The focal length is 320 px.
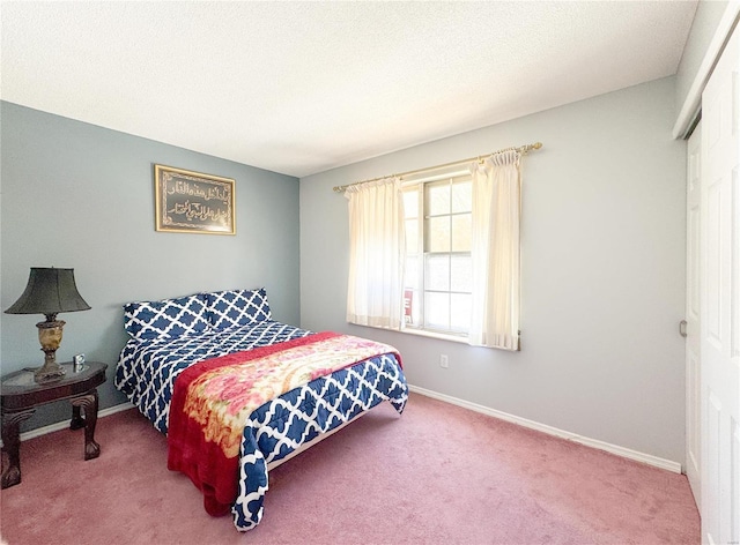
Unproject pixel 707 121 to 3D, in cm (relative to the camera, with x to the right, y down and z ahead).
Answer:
(137, -61, 129)

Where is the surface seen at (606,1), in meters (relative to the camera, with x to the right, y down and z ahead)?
(1.06, -1.21, 1.42)

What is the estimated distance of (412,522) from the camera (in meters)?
1.57

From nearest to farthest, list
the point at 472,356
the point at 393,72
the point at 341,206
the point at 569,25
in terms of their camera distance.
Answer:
1. the point at 569,25
2. the point at 393,72
3. the point at 472,356
4. the point at 341,206

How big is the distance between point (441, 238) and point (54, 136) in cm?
328

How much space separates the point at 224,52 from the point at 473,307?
7.97 feet

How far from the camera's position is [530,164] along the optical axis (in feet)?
8.01

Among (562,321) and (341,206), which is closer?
(562,321)

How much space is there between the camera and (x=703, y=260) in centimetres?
137

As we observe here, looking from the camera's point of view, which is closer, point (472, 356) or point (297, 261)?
point (472, 356)

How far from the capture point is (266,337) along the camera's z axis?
111 inches

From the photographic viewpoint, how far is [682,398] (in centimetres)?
192

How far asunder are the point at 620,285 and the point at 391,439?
1.89 metres

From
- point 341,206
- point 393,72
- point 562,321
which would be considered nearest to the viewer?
point 393,72

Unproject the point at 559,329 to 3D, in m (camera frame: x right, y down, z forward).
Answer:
(1.39, 0.42, 2.33)

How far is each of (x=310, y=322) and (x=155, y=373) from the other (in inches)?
80.5

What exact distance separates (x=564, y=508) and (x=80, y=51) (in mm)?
3555

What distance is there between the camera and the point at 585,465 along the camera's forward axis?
1997mm

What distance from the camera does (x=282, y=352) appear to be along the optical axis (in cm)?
231

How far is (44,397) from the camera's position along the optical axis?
193cm

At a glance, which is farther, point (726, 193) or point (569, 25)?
point (569, 25)

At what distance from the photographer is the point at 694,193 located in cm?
173

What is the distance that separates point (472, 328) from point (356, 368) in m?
1.08
